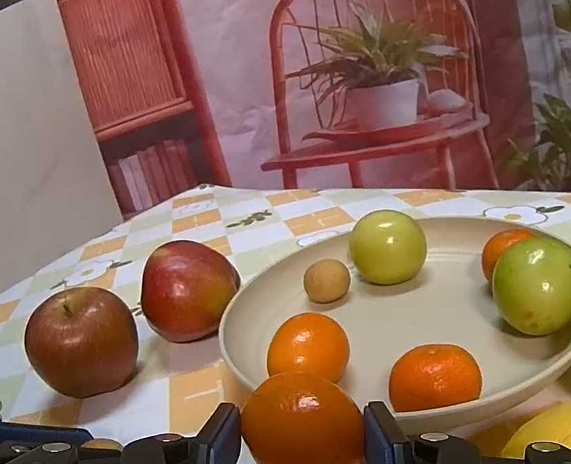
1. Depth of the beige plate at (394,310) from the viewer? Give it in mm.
284
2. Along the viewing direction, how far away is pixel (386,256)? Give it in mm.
298
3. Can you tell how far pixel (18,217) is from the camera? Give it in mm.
1195
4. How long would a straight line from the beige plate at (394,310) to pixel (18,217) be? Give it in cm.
118
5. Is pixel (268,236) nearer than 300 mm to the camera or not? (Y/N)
N
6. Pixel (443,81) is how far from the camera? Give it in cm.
94
